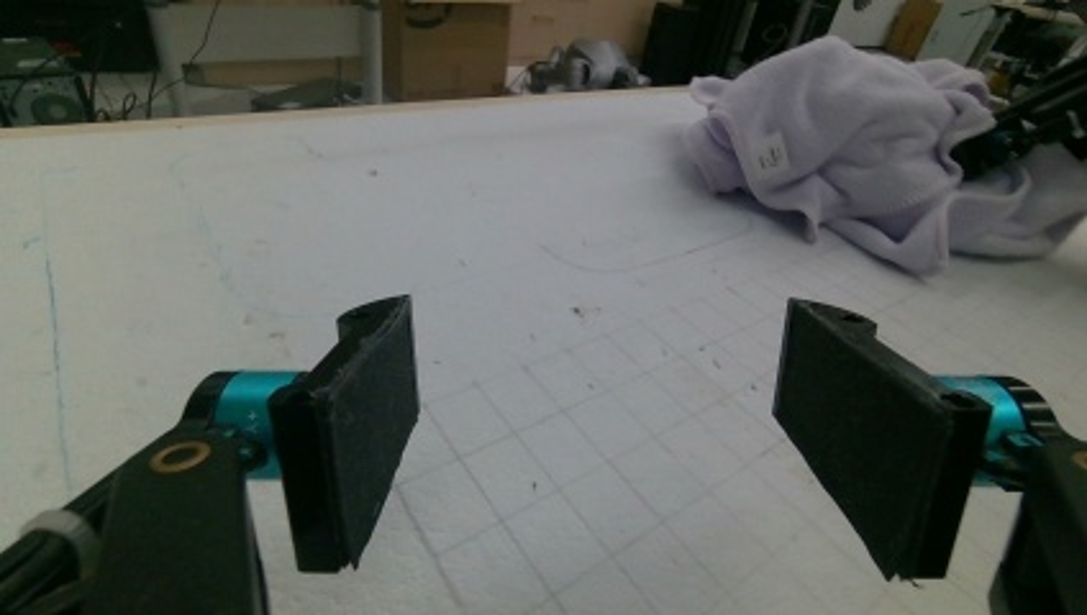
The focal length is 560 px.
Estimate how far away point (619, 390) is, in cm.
19.7
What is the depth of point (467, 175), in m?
0.325
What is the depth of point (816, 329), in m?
0.092
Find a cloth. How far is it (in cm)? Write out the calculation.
Position in the image: (831, 129)
Opposite edges: (861, 245), (899, 62)
Size in pixels = √((899 − 861)² + (245 − 62)²) = 187 px
Physical size ≈ 11.5 cm
Depth = focal length × physical size ÷ size in pixels = 560 × 11.5 ÷ 187 = 34.4 cm
